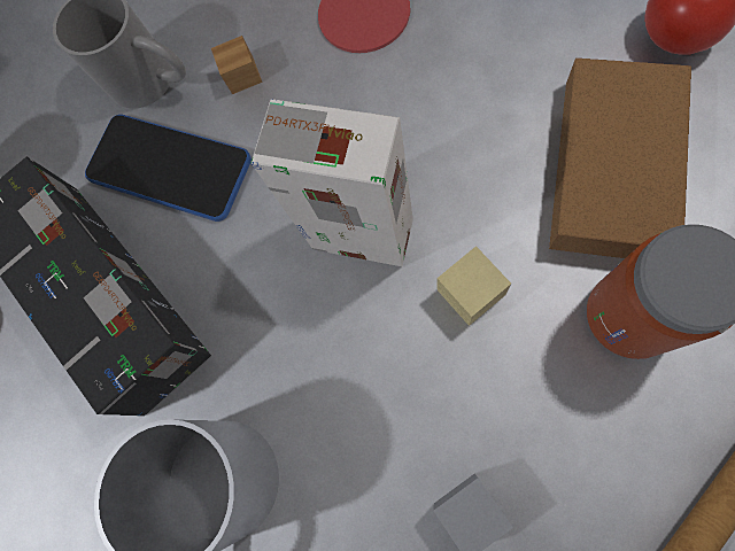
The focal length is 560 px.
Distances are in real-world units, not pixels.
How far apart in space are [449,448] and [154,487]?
220 millimetres

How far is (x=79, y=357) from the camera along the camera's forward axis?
401 mm

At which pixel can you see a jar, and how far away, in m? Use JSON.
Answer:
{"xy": [666, 293], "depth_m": 0.312}

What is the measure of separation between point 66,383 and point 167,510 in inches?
5.66

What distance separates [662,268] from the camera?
0.316 metres

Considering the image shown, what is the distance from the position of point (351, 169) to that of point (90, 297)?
0.775ft

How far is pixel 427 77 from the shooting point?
502mm

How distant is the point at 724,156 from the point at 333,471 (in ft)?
1.311

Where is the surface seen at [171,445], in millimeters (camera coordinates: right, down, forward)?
(-148, 129, 419)

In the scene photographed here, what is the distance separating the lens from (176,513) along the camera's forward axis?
42.6cm

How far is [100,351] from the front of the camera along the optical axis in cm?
40.0

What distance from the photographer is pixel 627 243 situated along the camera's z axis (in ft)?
1.333

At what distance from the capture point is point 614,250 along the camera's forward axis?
1.392 ft

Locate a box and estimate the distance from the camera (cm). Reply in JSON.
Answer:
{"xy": [620, 156], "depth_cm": 42.2}

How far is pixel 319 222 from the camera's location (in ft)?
1.289

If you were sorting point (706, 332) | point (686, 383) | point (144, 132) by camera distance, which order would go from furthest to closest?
point (144, 132) > point (686, 383) > point (706, 332)

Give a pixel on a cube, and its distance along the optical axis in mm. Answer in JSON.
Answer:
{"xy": [471, 515], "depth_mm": 369}

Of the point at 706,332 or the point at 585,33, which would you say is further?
the point at 585,33

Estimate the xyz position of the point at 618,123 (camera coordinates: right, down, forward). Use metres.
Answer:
(0.194, -0.118, 0.429)

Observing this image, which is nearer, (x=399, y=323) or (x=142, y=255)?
(x=399, y=323)
